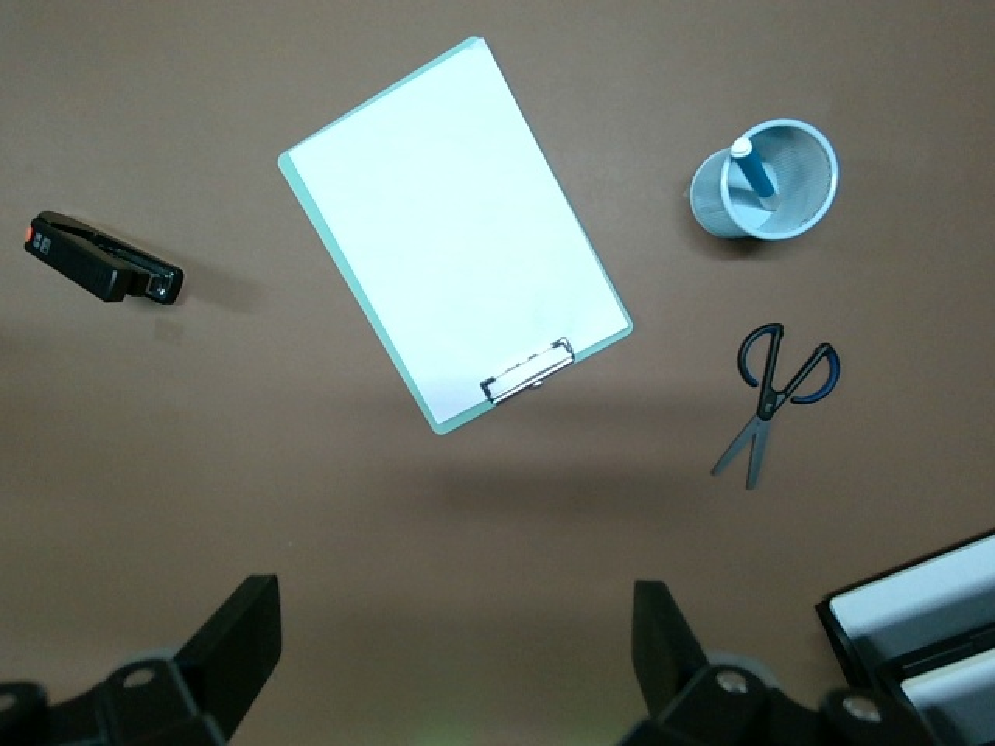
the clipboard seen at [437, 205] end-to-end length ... 0.308 m
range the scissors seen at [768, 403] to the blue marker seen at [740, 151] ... 0.253 m
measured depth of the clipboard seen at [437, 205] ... 0.566 m
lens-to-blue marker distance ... 0.439 m
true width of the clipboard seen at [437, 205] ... 0.219 m
